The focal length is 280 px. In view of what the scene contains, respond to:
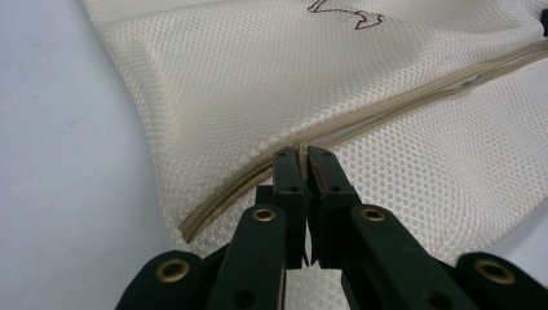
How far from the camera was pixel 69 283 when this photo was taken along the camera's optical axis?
0.137 meters

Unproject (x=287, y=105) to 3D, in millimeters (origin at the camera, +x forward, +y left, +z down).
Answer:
(177, -8, -32)

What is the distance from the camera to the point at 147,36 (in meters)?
0.201

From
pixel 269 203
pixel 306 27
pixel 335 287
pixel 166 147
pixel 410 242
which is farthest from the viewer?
pixel 306 27

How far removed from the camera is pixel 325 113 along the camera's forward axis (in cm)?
16.3

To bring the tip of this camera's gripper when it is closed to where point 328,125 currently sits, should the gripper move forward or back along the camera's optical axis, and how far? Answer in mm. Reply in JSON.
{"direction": "forward", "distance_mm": 49}

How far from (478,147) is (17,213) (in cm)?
29.8

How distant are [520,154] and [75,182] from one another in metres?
0.312

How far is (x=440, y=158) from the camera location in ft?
0.605

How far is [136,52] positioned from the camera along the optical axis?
19.5cm

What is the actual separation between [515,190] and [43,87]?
334 millimetres

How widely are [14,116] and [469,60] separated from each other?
332 mm

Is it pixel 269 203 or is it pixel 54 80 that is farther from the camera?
pixel 54 80

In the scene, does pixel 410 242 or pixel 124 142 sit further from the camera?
pixel 124 142

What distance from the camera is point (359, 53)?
221mm

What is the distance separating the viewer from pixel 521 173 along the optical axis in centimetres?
20.8

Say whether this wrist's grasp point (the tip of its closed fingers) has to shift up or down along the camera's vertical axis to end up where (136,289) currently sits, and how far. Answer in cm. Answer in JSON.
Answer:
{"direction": "down", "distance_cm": 1.8}

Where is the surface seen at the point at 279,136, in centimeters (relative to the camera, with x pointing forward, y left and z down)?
(14.1, -0.3, -1.0)

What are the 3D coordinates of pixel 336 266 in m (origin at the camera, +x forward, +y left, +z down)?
(0.080, -0.018, 0.032)

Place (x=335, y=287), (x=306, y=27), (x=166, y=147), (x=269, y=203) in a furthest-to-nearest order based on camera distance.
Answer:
(x=306, y=27) > (x=166, y=147) > (x=335, y=287) > (x=269, y=203)

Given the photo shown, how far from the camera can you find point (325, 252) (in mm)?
80

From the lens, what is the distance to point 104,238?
0.151 meters

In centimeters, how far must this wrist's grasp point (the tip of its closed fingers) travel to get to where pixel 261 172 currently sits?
2.2

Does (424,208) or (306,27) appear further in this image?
(306,27)

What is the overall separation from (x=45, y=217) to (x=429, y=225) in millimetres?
211

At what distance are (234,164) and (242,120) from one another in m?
0.045

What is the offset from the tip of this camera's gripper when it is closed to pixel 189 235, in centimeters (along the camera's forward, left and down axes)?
(0.6, 4.6, 2.7)
